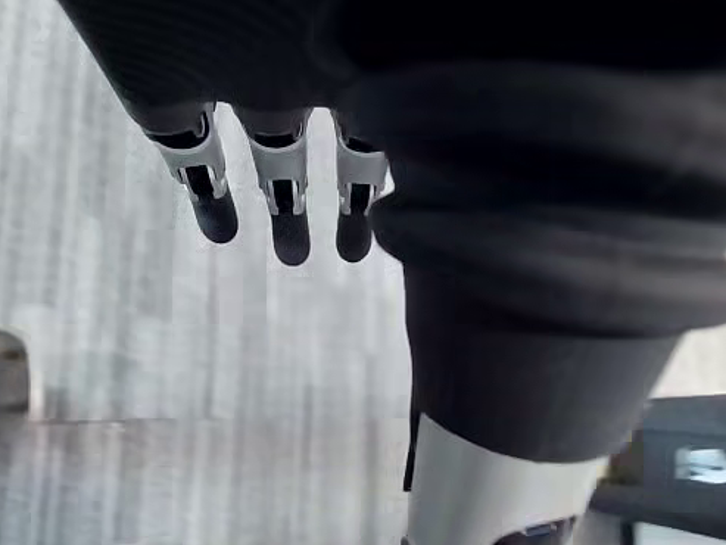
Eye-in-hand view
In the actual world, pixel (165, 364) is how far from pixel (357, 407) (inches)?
11.8
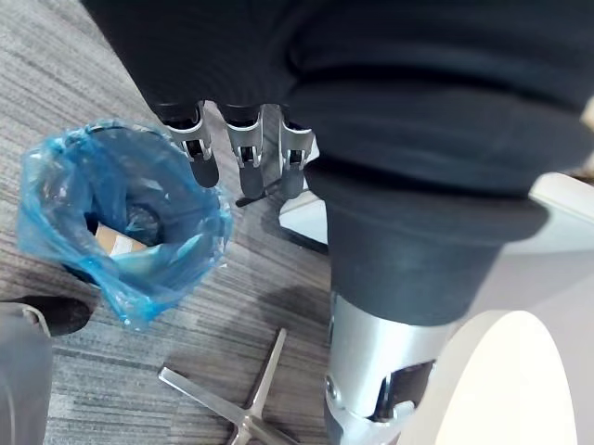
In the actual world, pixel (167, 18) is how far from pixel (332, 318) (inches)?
3.0
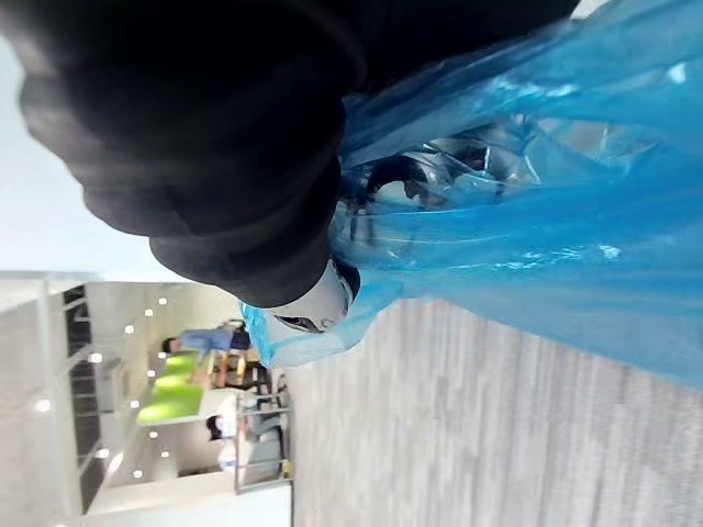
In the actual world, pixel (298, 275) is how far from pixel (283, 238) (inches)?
1.1
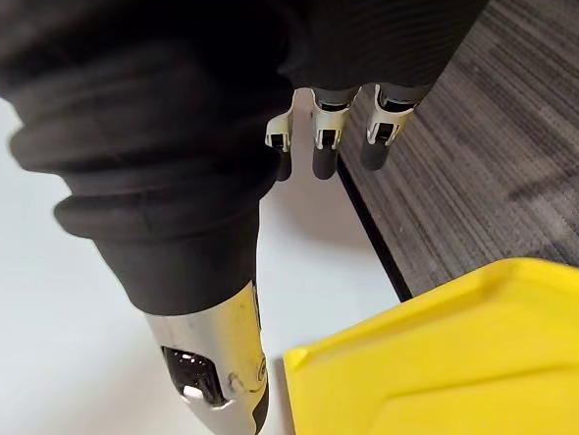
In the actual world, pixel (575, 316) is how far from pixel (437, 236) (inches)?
19.3
